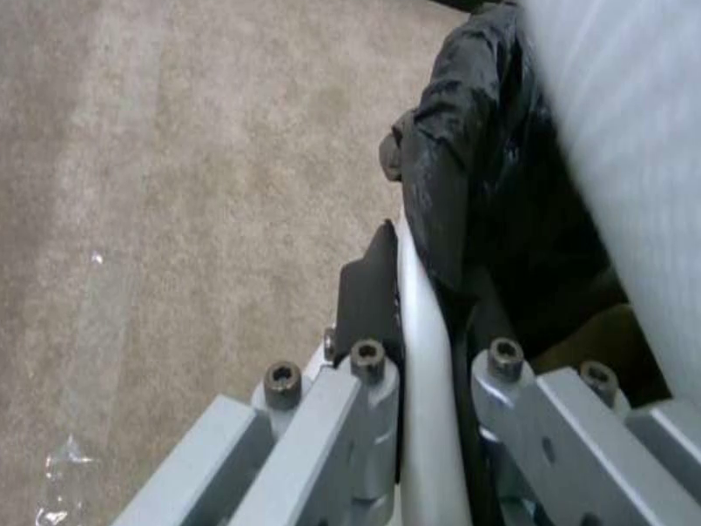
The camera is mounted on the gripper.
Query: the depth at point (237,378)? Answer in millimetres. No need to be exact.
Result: 489 millimetres.
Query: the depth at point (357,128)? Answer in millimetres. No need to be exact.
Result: 754 millimetres.
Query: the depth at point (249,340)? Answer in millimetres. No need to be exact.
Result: 513 millimetres.
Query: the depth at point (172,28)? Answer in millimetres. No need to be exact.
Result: 741 millimetres.
